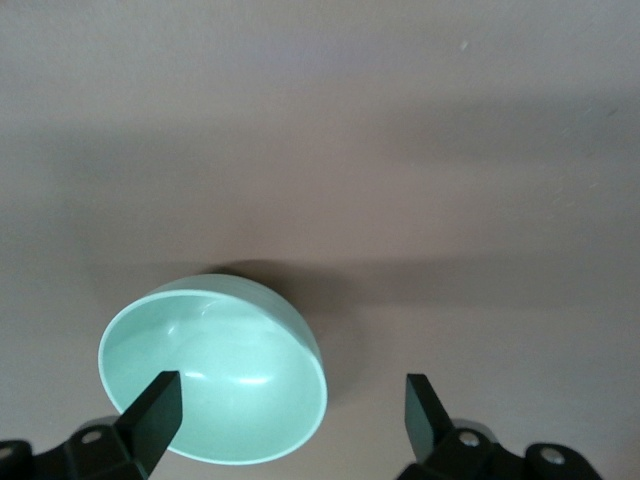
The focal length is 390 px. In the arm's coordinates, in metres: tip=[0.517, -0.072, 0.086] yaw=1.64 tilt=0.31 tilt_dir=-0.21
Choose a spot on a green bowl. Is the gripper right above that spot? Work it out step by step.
Green bowl: at (241, 347)
Going straight down, the gripper lands at: (317, 274)
Error right in the image ≈ -0.054 m
Error up in the image ≈ -0.058 m
Image right, in the arm's axes = (cos(yaw), sin(yaw)) = (cos(1.64), sin(1.64)) = (-0.069, 0.998)
Image up, in the arm's axes = (-sin(yaw), cos(yaw)) = (-0.998, -0.069)
Move = error right × image right + error up × image up = -0.054 × (-0.069, 0.998) + (-0.058) × (-0.998, -0.069) = (0.062, -0.050) m
New position = tip + move = (0.517, -0.072) + (0.062, -0.050) = (0.579, -0.122) m
Distance to move = √(0.062² + (-0.050)²) = 0.080 m
Lined up (within 0.02 m)? 0.080 ≥ 0.02, so no
